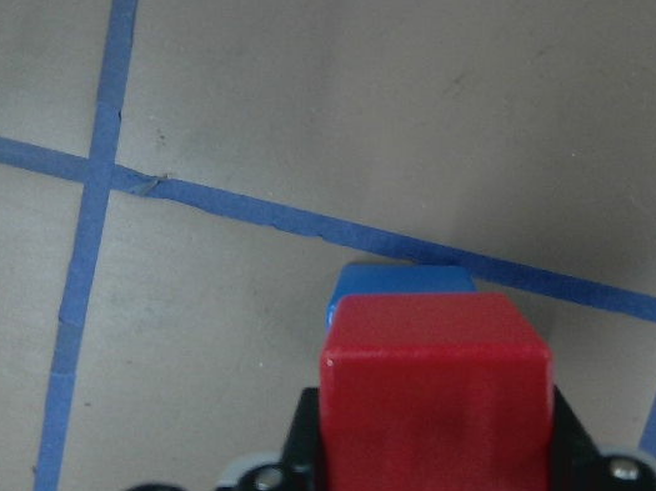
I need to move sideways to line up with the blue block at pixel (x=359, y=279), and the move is 0.8 in left.
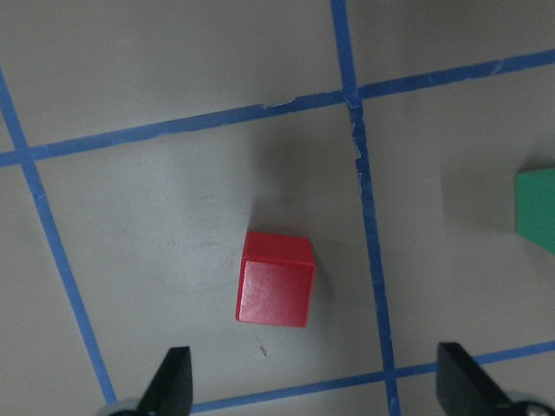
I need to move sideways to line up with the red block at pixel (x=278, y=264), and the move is 0.5 in left.
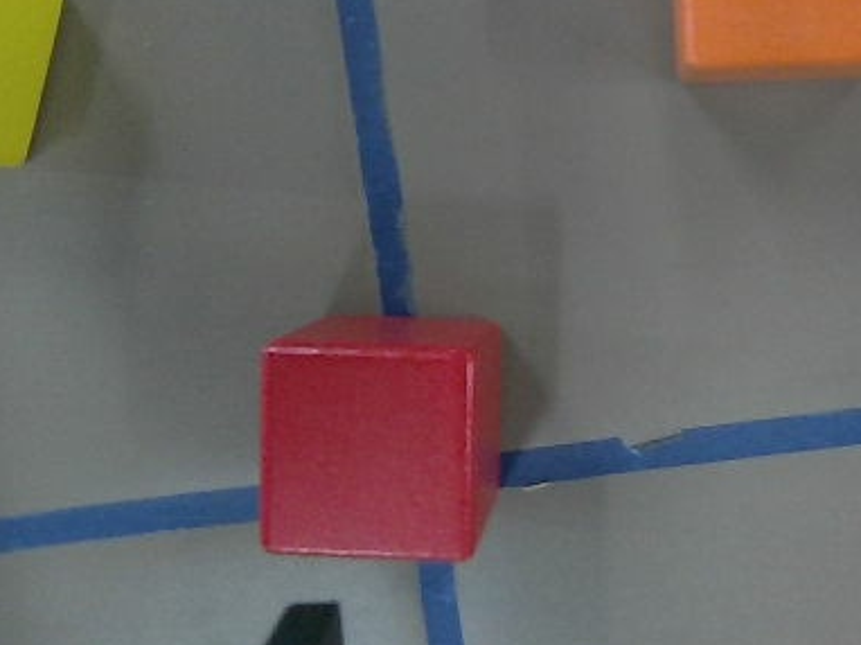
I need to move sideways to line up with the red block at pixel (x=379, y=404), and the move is 2.0 in left.
